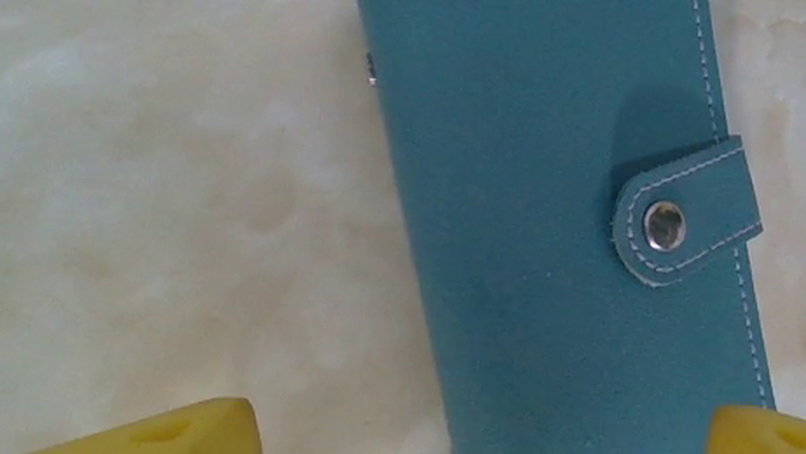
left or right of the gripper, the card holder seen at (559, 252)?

right

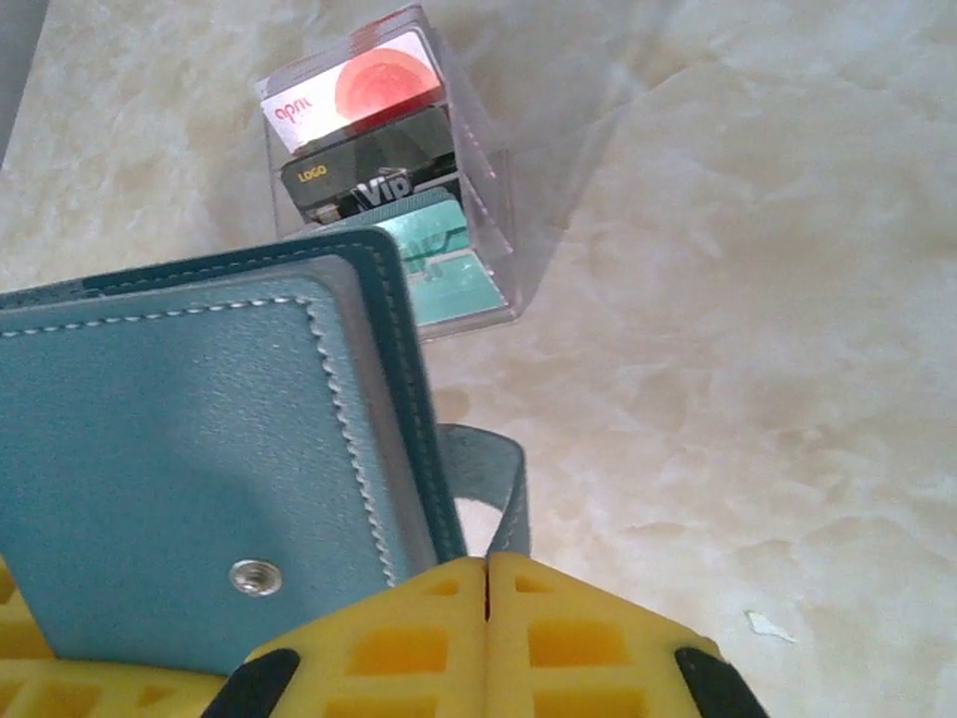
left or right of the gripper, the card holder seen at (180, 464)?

left

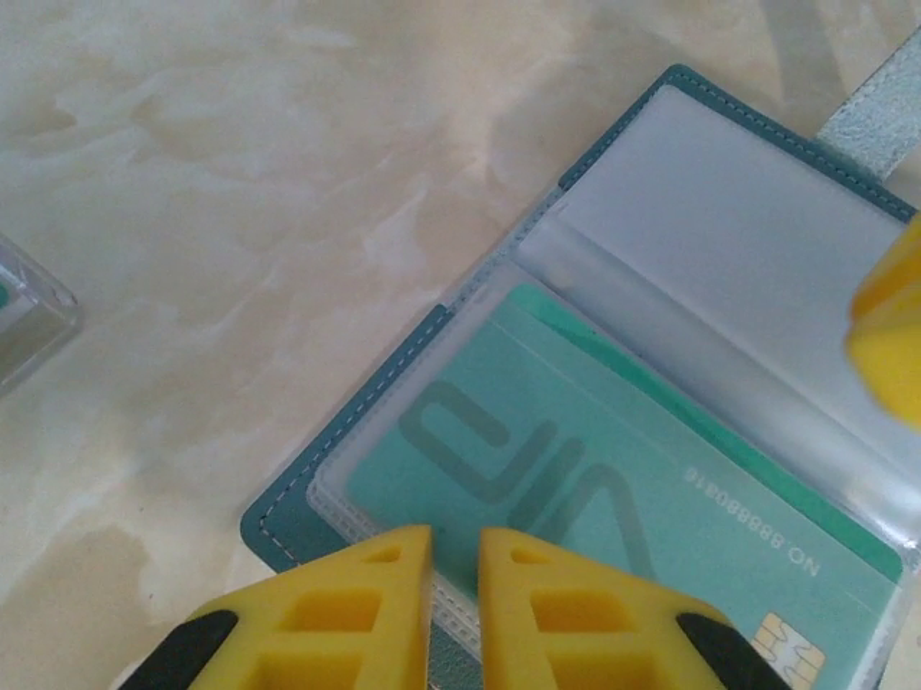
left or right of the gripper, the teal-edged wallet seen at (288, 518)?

left

